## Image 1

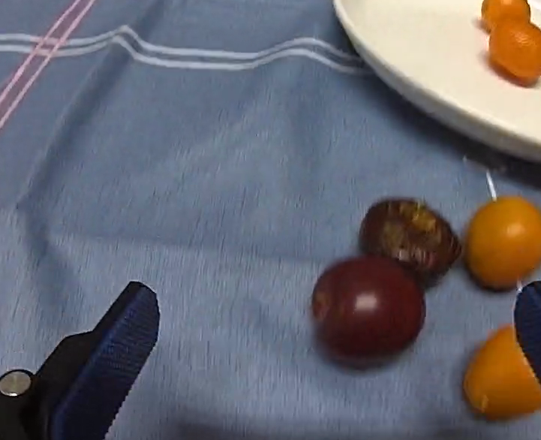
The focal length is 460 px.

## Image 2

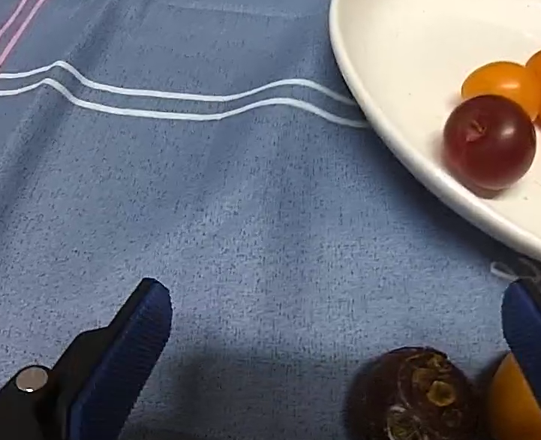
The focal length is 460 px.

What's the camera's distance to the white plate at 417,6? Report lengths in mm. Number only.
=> 246
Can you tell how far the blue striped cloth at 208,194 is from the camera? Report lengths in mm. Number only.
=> 182
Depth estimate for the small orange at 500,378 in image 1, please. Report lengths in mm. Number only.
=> 130
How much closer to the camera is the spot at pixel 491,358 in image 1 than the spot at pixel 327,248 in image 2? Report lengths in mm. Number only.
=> 38
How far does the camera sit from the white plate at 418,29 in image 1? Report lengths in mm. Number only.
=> 292
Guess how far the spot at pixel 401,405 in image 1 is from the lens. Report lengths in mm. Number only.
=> 148
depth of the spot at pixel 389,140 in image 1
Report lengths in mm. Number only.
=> 227
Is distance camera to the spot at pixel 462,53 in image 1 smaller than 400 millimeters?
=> Yes.
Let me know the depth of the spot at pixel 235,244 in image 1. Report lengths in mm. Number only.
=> 188
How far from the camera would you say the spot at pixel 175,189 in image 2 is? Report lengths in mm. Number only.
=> 183
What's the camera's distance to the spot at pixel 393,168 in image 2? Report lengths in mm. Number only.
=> 194
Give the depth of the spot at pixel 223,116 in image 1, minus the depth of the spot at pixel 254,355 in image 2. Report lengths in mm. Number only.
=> 83
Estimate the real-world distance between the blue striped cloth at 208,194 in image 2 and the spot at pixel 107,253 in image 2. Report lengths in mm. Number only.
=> 46
